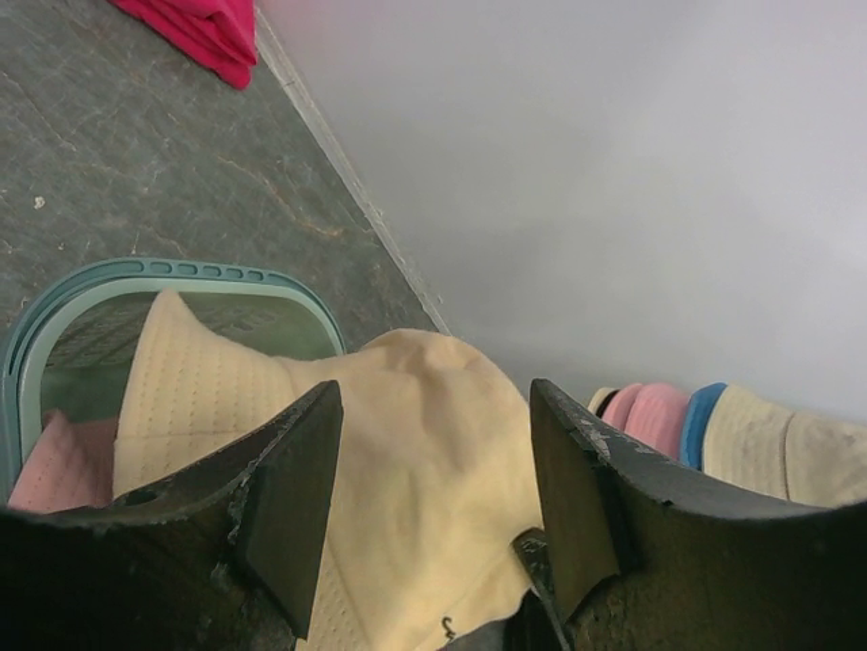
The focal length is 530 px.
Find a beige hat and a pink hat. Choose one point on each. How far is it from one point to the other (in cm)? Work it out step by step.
Beige hat: pixel (435, 484), depth ≈ 19.2 cm
Pink hat: pixel (657, 412), depth ≈ 42.1 cm
Difference across the image ≈ 17.5 cm
Depth difference = 42.1 - 19.2 = 22.9 cm
Straight-line distance = √(difference across the image² + depth difference²) = √(17.5² + 22.9²) = 28.8 cm
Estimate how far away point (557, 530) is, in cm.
11.4
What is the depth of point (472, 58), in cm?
56.0
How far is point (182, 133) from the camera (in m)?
0.497
